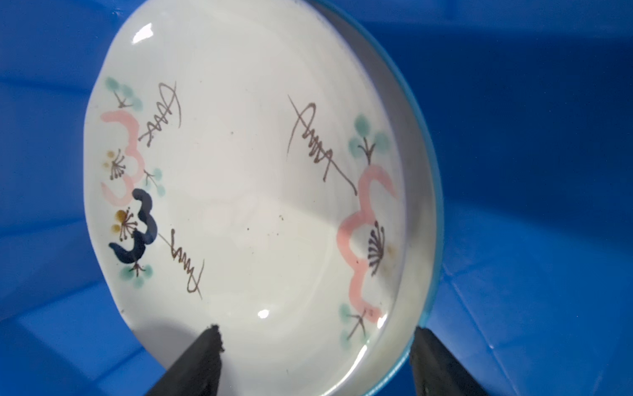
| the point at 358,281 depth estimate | 11.7 centimeters |
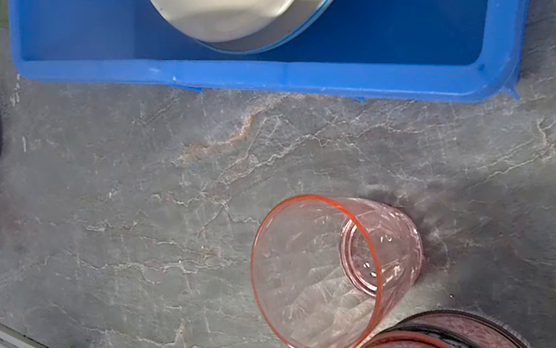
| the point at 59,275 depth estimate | 57.2 centimeters |
